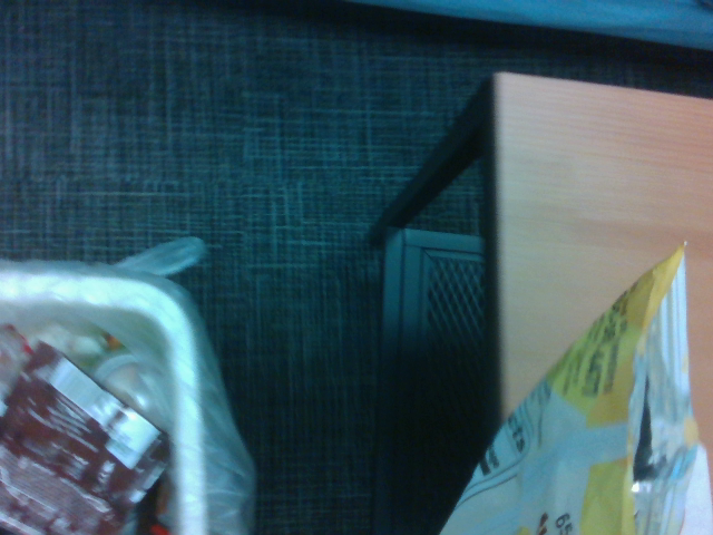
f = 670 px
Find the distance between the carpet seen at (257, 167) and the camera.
Around 81.8 cm.
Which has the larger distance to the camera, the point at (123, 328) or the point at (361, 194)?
The point at (361, 194) is further away.
